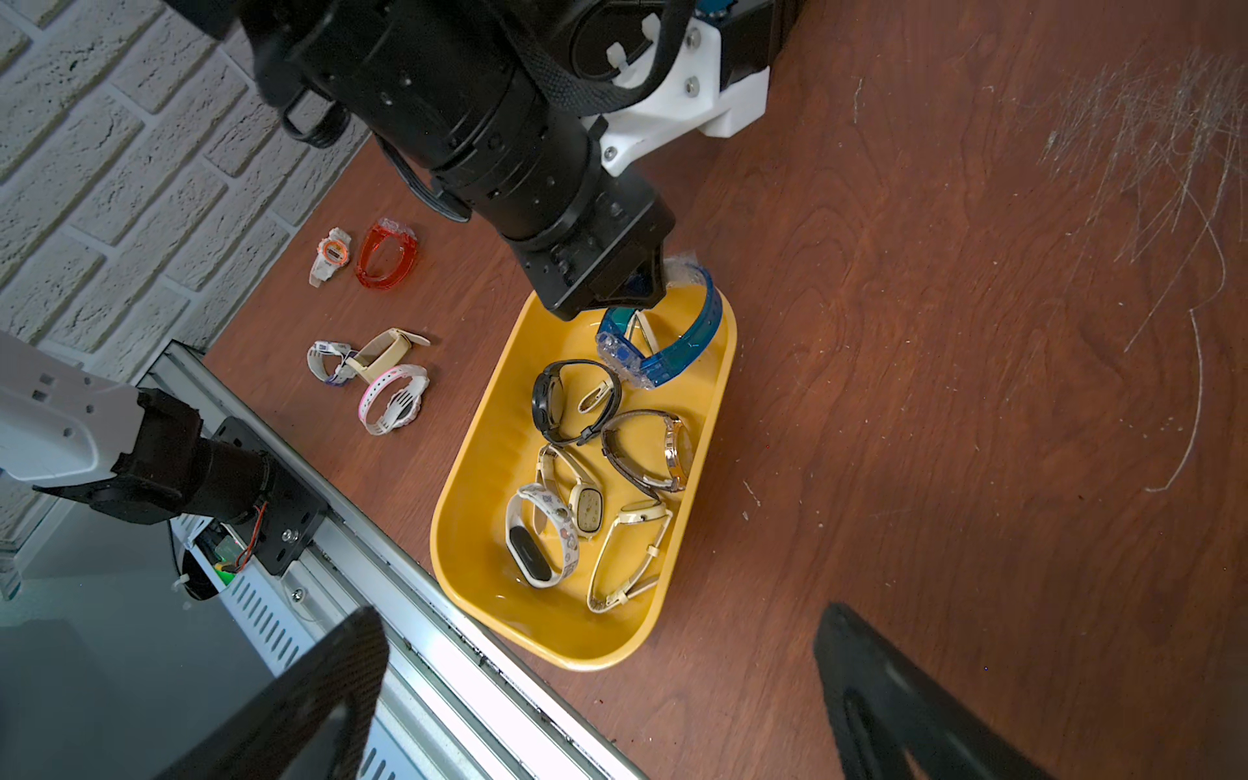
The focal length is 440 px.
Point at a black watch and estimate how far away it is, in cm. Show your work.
Location: (548, 388)
Edges: (532, 402), (621, 402)
Size in pixels = 621 − 532 = 89 px
Actual size ≈ 6.8 cm
Distance from the camera = focal length × actual size ÷ size in pixels = 440 × 6.8 ÷ 89 = 33.6 cm
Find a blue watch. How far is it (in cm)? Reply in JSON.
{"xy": [647, 372], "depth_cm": 25.9}
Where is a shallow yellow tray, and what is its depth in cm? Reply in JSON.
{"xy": [548, 621], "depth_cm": 28.3}
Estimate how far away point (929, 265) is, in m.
0.331
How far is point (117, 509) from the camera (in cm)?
34.2
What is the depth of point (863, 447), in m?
0.297
